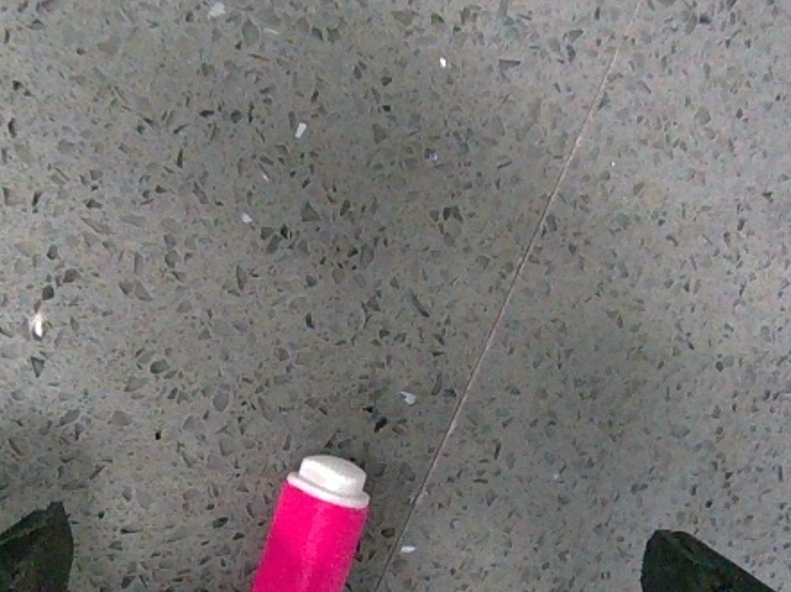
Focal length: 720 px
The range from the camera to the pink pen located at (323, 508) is 11.9 centimetres.
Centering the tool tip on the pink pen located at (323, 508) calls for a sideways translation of 0.4 centimetres to the left.
